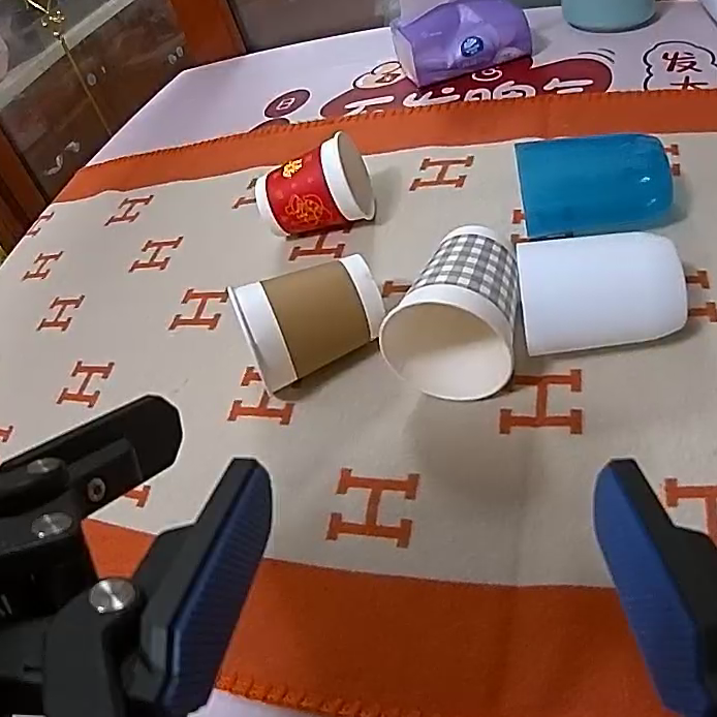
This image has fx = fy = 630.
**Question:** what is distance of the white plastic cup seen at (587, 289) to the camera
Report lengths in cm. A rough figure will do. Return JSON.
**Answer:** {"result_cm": 33}

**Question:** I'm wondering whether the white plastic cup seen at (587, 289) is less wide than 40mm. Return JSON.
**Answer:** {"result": false}

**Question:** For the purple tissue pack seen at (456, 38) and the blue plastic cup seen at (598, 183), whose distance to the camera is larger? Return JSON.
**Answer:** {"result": "purple tissue pack"}

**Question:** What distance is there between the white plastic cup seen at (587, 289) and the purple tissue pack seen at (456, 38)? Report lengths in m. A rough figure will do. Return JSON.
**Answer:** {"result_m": 0.40}

